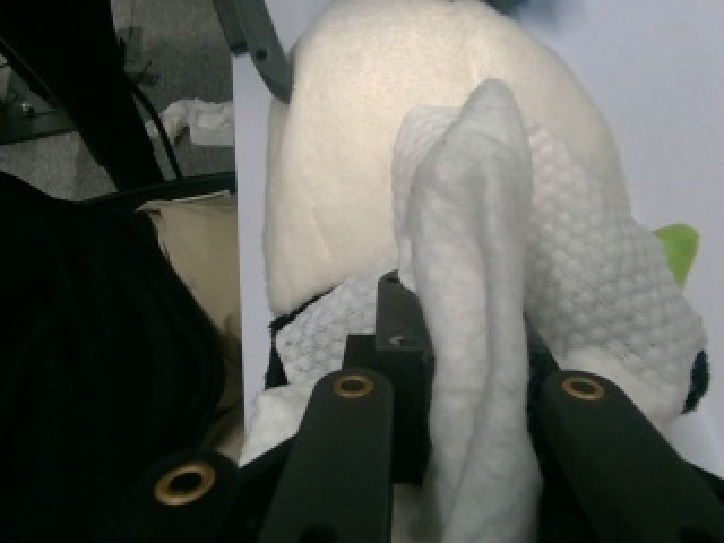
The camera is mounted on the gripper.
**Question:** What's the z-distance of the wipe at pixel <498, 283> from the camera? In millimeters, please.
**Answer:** About 79 millimeters.

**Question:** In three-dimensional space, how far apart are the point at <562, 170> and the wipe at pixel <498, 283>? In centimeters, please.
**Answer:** It comes to 3.5 centimeters.

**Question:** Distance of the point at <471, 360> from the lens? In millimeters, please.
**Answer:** That's 79 millimeters.

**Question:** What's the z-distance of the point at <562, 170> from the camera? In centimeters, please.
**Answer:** 9.8 centimeters.

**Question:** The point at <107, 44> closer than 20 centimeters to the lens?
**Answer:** no

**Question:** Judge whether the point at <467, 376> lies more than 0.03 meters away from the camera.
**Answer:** yes

